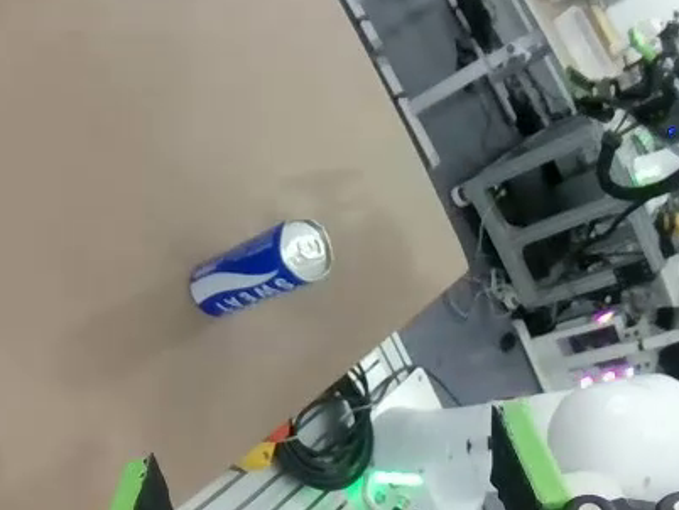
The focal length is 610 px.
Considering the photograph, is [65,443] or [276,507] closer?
[65,443]

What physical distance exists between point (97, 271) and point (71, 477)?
18.2cm

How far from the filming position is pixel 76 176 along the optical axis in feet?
1.706

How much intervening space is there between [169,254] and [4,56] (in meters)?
0.252

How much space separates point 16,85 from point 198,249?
24.4 cm

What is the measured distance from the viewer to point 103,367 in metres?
0.488

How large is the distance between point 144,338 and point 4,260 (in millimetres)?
146

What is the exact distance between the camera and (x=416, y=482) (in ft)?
2.236

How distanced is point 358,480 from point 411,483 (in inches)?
2.86

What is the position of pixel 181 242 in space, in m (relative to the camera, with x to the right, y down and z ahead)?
(-0.157, -0.013, 0.596)

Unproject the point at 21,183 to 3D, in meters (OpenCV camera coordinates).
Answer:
(-0.272, -0.062, 0.474)

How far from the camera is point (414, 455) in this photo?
27.42 inches

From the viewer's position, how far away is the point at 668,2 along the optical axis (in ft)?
7.983

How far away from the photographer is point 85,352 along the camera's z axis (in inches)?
18.84

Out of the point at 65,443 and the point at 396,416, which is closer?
the point at 65,443

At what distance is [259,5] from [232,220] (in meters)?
0.313

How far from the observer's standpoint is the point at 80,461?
17.49 inches

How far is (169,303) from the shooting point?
56.3cm

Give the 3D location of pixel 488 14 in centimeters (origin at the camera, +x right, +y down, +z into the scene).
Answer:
(76.1, -119.9, 285.3)

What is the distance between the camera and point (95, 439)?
462mm
